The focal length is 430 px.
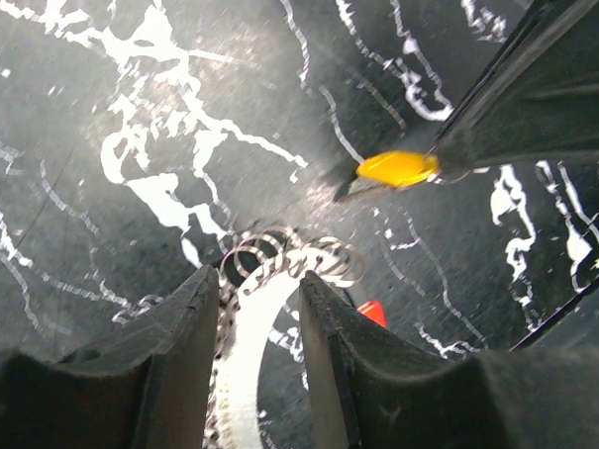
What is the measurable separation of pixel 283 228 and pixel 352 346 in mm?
128

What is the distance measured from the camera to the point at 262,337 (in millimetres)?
202

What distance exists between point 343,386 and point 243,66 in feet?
0.515

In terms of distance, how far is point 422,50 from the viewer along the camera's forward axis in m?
0.217

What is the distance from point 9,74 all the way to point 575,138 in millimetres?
208

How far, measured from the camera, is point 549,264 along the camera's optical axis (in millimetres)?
257

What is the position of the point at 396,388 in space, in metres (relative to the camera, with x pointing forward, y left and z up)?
(0.045, -0.010, -0.017)

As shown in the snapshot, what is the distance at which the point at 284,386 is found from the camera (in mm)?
212

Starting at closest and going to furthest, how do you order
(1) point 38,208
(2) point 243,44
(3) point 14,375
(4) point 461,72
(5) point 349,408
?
(3) point 14,375, (5) point 349,408, (1) point 38,208, (2) point 243,44, (4) point 461,72

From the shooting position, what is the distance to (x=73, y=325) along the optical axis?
0.584 ft

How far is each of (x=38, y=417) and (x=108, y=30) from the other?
0.176m

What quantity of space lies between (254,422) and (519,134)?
0.166 metres

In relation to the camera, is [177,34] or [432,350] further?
[432,350]

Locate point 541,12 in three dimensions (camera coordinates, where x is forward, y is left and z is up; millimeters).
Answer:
(133, -71, 63)

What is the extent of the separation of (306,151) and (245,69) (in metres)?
0.047

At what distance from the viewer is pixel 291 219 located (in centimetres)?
20.5

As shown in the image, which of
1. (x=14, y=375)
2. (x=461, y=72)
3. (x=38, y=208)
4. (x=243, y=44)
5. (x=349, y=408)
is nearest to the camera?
(x=14, y=375)

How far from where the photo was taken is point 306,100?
20.1 centimetres

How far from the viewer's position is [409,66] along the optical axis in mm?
216

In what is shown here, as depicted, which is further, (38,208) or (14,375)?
(38,208)

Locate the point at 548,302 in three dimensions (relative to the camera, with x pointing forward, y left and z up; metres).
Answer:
(0.260, -0.144, -0.045)

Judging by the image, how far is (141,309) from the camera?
0.612 ft

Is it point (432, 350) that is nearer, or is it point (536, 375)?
point (536, 375)
